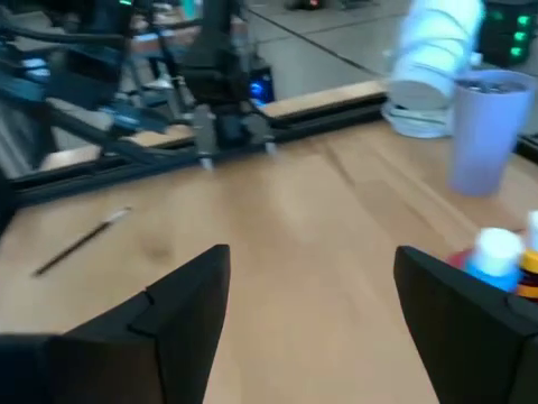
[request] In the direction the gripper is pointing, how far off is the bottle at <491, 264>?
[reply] 4.5 in.
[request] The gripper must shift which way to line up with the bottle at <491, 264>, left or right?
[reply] Right.
